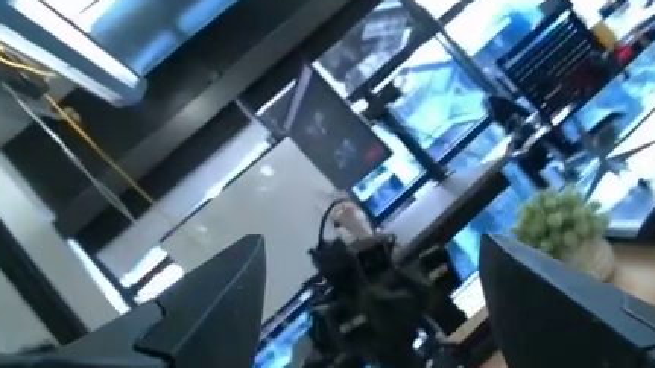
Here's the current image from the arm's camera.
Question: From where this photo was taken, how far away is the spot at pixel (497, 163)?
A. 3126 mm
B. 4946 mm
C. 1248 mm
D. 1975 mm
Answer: C

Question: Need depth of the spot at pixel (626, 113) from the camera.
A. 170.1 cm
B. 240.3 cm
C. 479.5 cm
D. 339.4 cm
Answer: D

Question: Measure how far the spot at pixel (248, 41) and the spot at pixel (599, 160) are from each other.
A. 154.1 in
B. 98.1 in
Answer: B

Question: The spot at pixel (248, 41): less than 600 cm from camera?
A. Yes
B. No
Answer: A

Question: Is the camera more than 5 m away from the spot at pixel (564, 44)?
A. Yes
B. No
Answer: B

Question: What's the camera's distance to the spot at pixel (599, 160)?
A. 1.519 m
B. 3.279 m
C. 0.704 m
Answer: B

